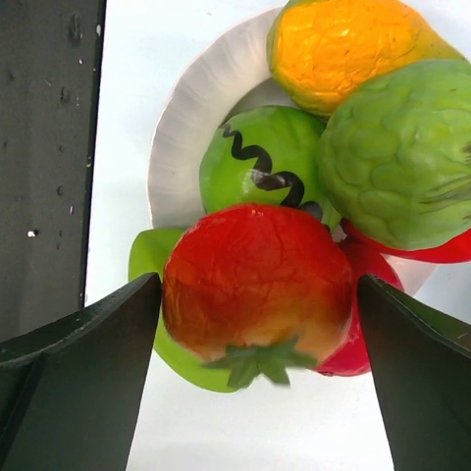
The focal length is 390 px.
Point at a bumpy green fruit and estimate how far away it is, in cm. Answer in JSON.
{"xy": [415, 154], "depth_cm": 12.1}
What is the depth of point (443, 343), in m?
0.08
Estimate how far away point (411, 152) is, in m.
0.12
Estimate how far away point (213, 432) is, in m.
0.31
